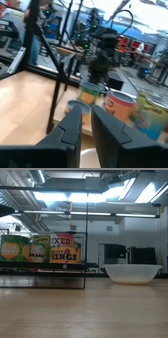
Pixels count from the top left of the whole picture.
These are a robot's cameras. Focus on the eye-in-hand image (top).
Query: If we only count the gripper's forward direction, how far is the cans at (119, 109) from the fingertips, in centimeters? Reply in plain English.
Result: Projected onto the approach axis, the distance from the fingertips to the cans at (119, 109) comes to 24.1 cm.
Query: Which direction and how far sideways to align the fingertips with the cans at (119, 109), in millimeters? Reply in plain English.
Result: Taken left-right from the claw, the cans at (119, 109) is located 101 mm to the right.
